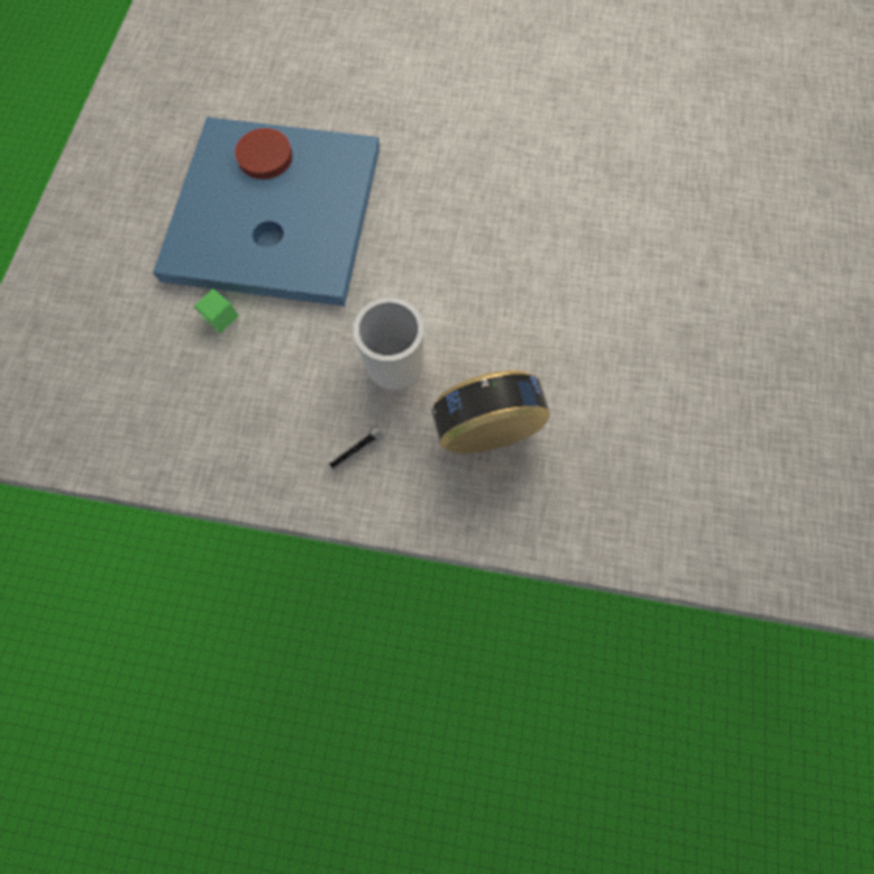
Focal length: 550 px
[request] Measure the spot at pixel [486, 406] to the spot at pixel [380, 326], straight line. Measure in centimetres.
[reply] 13.4
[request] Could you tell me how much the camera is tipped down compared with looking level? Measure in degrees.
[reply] 73
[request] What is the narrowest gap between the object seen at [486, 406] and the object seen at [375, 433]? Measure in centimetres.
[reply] 4.7
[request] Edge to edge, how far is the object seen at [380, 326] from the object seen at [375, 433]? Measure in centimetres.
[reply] 3.6
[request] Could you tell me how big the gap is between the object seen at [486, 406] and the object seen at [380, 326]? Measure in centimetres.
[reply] 3.8
